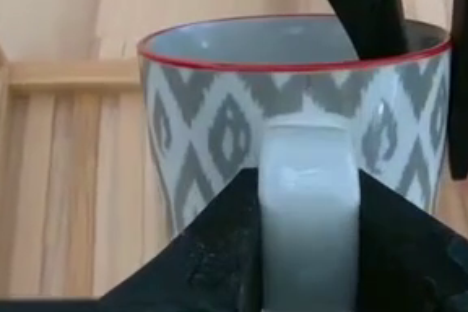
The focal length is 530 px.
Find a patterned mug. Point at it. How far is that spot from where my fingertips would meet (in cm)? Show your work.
Where the fingertips would meet: at (305, 188), depth ≈ 10.9 cm
Patterned mug: at (244, 70), depth ≈ 11.4 cm
Forward = object depth − fingertip depth = 11.4 − 10.9 = 0.5 cm
Right of the fingertips ≈ -1.3 cm
Down from the fingertips ≈ -2.5 cm
Total distance = √(forward² + right² + down²) = √(0.5² + (-1.3)² + (-2.5)²) = 2.9 cm
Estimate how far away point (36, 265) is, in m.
0.286
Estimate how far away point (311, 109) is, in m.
0.114
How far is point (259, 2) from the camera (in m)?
0.383
